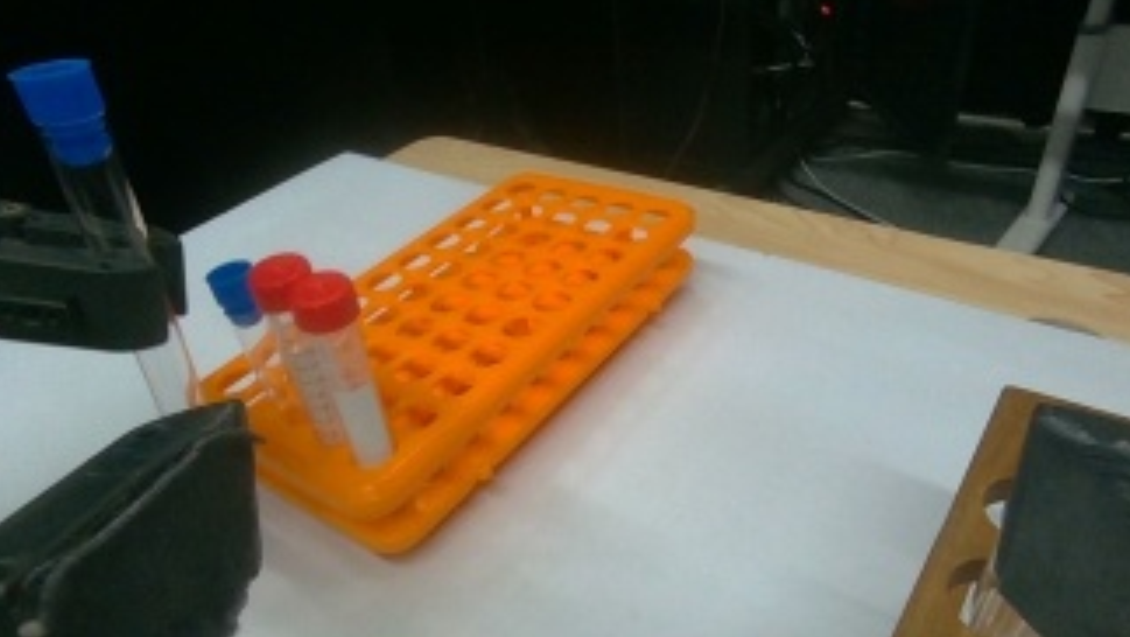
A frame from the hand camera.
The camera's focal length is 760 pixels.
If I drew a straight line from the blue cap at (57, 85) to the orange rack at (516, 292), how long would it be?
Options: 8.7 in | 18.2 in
8.7 in
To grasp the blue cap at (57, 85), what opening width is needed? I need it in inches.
0.6 in
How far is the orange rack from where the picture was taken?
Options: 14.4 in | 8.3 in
14.4 in
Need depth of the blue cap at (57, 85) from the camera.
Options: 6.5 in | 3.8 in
6.5 in
